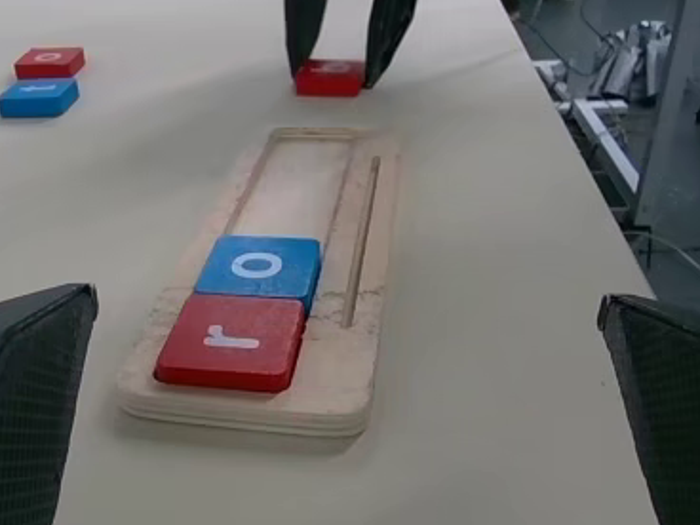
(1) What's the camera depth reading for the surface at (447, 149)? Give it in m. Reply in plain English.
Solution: 0.296 meters from the camera.
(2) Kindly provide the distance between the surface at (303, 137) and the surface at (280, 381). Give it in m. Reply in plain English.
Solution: My estimate is 0.154 meters.
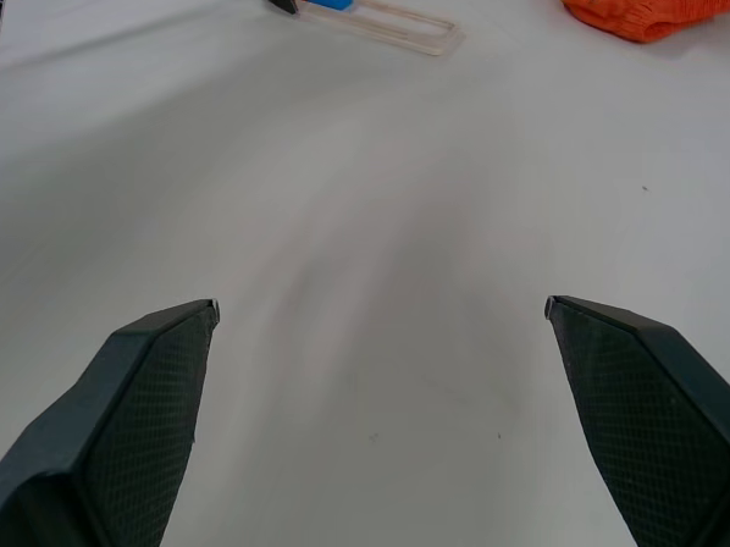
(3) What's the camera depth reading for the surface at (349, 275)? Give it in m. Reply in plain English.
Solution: 0.232 meters from the camera.
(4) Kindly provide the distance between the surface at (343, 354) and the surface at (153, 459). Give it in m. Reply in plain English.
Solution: My estimate is 0.136 meters.
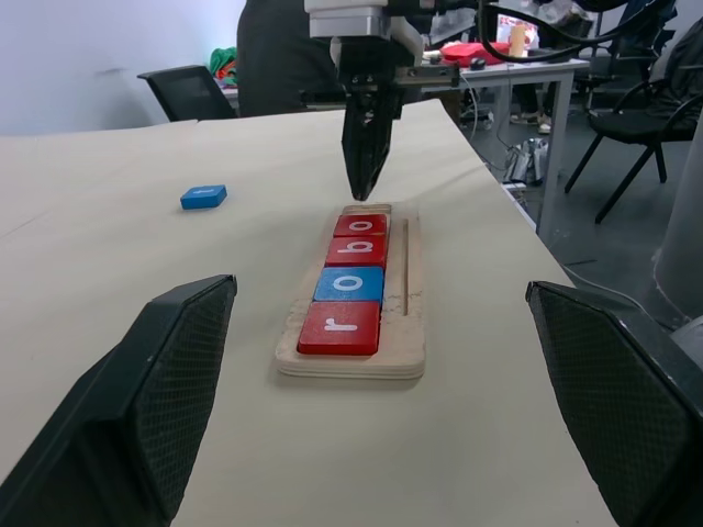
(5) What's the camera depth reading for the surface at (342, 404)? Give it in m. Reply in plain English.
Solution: 0.154 meters from the camera.
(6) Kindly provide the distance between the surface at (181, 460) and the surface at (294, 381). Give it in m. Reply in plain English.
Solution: My estimate is 0.096 meters.
